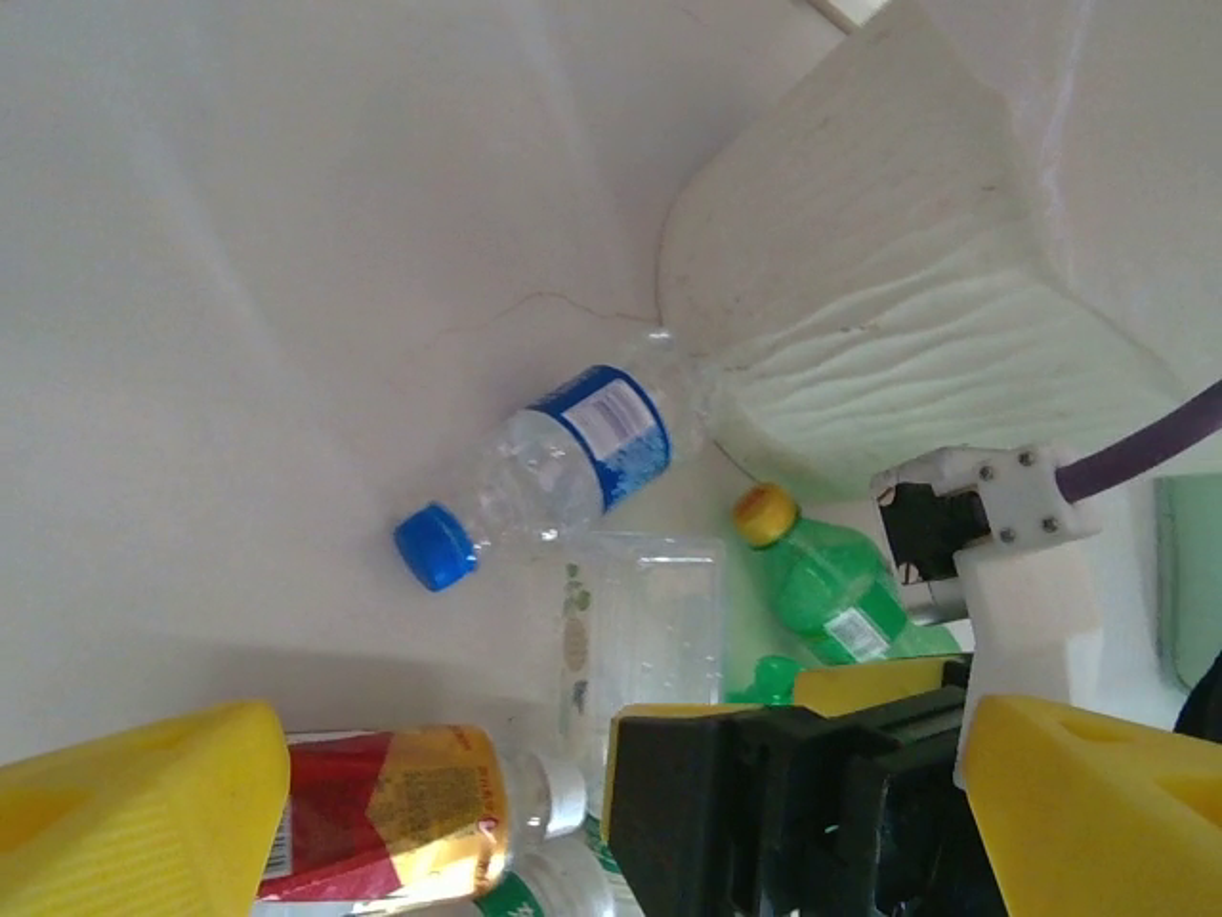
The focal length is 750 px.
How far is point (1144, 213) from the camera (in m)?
0.20
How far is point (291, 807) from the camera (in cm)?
21.4
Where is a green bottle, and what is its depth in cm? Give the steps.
Position in the image: (829, 583)
Opposite edges: (745, 495), (888, 646)
Apparent span = √((888 - 745)² + (646 - 495)²) = 208 px
Physical span ≈ 10.2 cm
Depth = focal length × physical span / apparent span = 750 × 10.2 / 208 = 36.8 cm
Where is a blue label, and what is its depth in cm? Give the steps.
Position in the image: (604, 409)
Opposite edges: (572, 379), (647, 483)
Apparent span = √((647 - 572)² + (483 - 379)²) = 128 px
Physical span ≈ 5.2 cm
Depth = focal length × physical span / apparent span = 750 × 5.2 / 128 = 30.5 cm
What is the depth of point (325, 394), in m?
0.30
